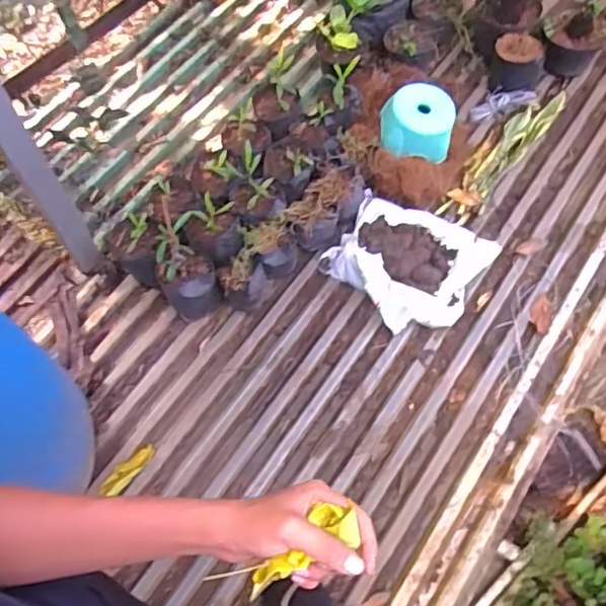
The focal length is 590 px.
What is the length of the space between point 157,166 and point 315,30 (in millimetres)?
728

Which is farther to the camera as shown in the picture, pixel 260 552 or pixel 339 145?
pixel 339 145

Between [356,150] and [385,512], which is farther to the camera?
[356,150]

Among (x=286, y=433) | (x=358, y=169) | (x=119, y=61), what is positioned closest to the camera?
(x=286, y=433)

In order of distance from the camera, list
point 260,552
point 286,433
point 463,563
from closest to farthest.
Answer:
point 260,552 → point 463,563 → point 286,433

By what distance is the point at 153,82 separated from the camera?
1984mm

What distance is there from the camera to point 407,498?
1.431m

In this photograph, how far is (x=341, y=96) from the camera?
5.891 feet

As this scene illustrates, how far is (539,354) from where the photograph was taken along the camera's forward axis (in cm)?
155.5

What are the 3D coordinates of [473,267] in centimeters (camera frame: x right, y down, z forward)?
(47.7, -10.0, 165.7)

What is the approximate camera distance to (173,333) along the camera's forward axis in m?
1.647

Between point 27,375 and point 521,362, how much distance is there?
1.171 meters

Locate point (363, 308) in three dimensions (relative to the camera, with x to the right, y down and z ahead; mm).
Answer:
(164, 15, 1610)

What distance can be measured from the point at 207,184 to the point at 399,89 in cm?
65.1

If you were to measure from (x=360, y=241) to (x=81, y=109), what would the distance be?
0.970m

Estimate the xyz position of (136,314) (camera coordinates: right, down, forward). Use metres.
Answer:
(-0.464, 0.032, 1.653)

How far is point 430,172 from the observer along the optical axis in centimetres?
174.5

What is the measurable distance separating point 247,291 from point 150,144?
25.39 inches

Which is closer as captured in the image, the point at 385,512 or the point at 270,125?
the point at 385,512

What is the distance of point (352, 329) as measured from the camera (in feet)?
5.251

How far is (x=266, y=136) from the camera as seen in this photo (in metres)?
1.681

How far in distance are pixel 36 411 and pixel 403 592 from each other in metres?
0.867

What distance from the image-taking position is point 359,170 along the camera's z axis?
1.701m
